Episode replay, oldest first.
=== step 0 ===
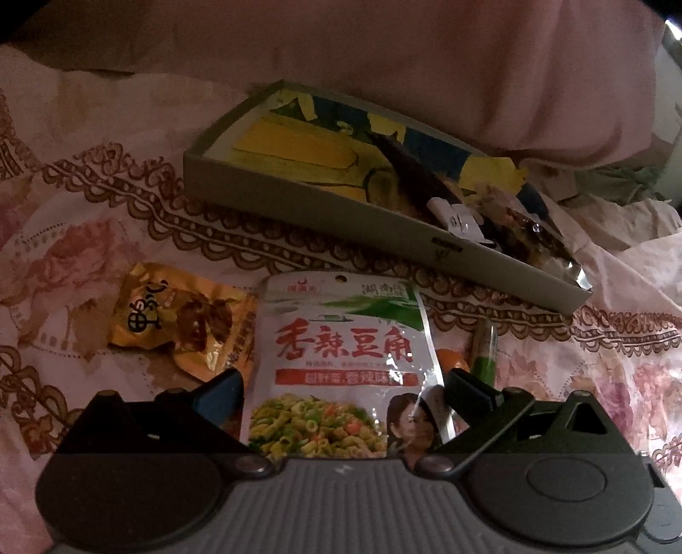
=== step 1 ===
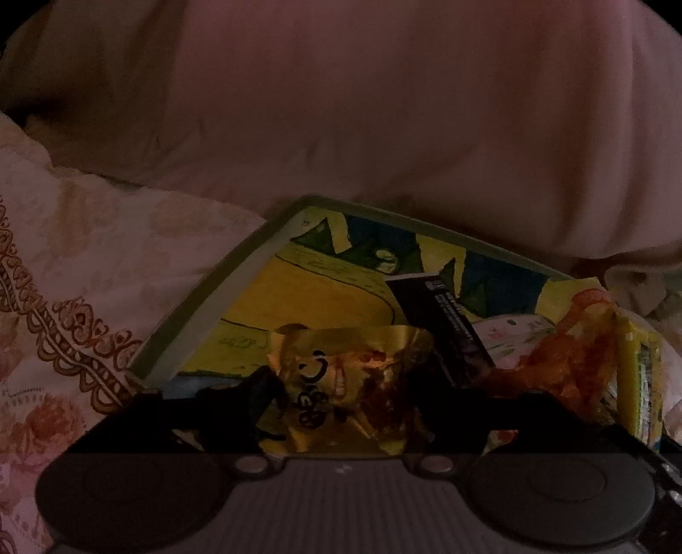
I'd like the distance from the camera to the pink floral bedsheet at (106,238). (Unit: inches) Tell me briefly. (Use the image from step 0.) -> The pink floral bedsheet at (106,238) sits about 6.5 inches away.
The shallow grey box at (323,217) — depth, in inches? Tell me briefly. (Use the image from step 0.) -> 7.7 inches from the camera.
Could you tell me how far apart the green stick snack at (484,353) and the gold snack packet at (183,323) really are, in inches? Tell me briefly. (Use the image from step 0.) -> That's roughly 7.4 inches.
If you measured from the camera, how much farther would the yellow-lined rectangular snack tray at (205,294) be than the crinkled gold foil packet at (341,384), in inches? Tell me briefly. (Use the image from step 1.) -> My estimate is 2.5 inches.
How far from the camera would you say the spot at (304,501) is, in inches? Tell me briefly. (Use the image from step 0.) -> Its depth is about 1.9 inches.
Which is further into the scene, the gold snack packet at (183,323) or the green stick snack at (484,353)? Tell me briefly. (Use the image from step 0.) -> The more distant is the green stick snack.
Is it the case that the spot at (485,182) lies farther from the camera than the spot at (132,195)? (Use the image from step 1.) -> yes
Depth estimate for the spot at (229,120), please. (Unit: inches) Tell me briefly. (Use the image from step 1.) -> Estimated at 15.3 inches.
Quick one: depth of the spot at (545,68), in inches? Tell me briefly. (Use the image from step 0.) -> It's roughly 11.4 inches from the lens.
